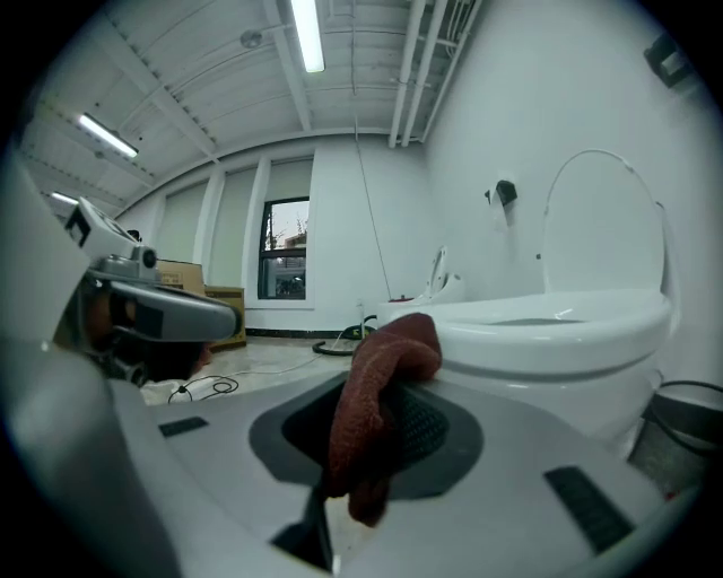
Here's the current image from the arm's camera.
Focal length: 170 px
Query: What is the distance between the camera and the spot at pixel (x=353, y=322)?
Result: 1.79m
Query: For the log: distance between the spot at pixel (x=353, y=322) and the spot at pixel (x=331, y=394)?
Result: 1.75m
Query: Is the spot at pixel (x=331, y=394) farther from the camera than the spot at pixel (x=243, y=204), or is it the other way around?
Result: the spot at pixel (x=243, y=204)
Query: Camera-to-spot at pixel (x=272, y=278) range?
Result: 1.94m
